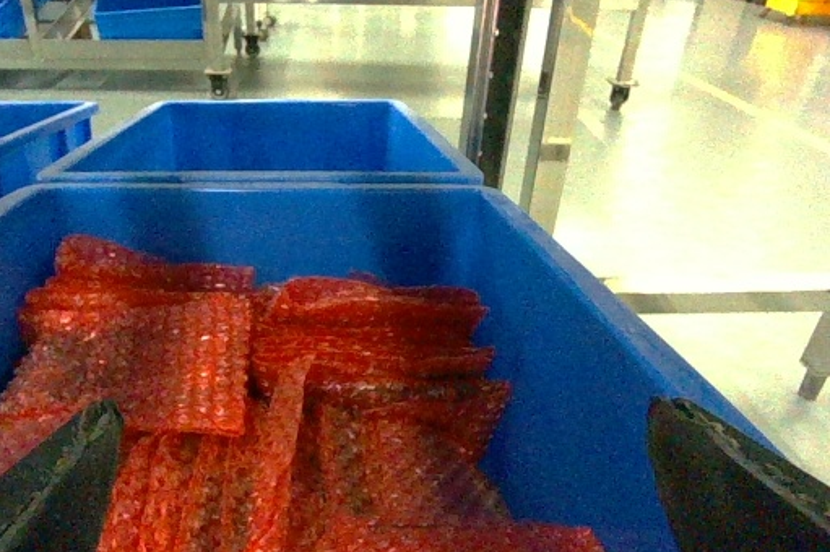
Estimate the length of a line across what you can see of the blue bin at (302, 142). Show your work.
Physical span ≈ 34.4 cm
Endpoints: (95, 142), (447, 142)
Span in the image = 447 − 95 = 352 px
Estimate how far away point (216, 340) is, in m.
0.39
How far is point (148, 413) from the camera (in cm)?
33.5
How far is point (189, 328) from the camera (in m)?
0.39
